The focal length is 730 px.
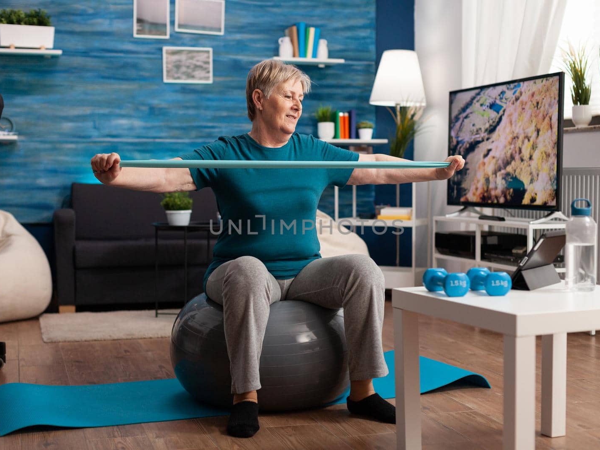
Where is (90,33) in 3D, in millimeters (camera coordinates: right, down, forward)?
(-1420, -1299, 4979)

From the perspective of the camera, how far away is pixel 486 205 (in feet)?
12.6

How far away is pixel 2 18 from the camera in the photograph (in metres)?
4.67

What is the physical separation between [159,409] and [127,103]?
3.22 meters

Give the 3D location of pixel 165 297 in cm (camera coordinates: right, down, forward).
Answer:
(-80, 43, 435)

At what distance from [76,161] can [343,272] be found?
3.32 metres

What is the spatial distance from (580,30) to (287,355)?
9.15 feet

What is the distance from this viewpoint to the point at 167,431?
2069 mm

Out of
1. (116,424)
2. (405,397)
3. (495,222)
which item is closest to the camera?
(405,397)

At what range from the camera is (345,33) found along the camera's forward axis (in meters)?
5.48

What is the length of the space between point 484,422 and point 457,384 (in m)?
0.41

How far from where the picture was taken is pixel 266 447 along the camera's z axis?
192 cm

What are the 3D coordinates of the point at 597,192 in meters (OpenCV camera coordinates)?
(1.45, -0.16, 3.55)

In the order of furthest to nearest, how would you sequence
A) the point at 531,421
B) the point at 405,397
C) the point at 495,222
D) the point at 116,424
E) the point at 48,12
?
the point at 48,12 → the point at 495,222 → the point at 116,424 → the point at 405,397 → the point at 531,421

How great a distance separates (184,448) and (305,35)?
12.7 ft

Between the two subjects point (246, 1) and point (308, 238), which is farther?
point (246, 1)

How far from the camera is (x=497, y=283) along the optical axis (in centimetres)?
166

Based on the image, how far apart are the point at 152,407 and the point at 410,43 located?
3.95 metres

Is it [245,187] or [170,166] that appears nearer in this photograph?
[170,166]

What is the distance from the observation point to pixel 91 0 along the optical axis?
16.3 ft

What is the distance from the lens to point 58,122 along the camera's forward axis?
4.94 m

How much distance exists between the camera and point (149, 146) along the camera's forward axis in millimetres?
5125

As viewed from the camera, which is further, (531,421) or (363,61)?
(363,61)
